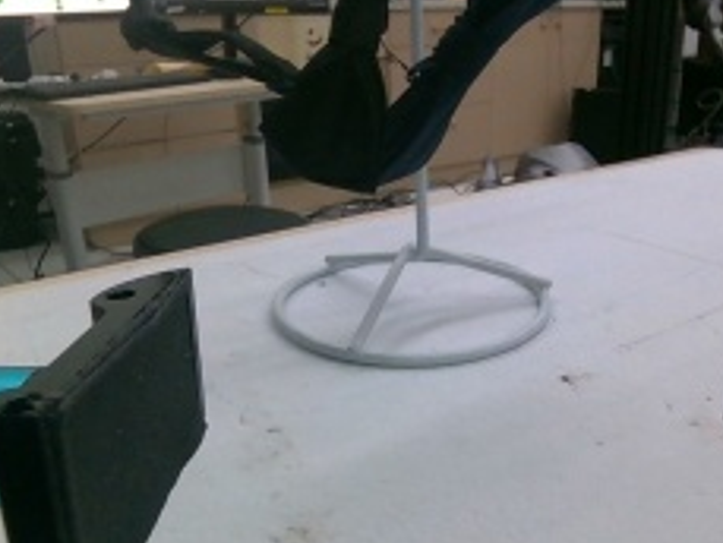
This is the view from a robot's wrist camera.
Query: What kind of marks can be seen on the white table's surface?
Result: The white surface has scattered small dark specks and faint brownish smudges.
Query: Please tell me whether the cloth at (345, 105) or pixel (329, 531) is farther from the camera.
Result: The cloth at (345, 105) is further away.
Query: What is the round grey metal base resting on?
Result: The white tabletop
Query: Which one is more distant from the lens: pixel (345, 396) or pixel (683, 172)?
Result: It's pixel (683, 172).
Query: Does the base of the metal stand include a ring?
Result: Yes, a round one
